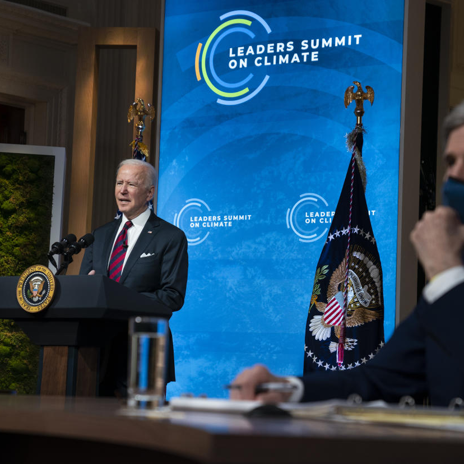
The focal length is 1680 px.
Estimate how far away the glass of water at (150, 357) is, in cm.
249.8
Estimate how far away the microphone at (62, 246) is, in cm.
718.0
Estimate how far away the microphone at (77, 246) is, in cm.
730.9
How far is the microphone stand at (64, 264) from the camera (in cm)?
710.0
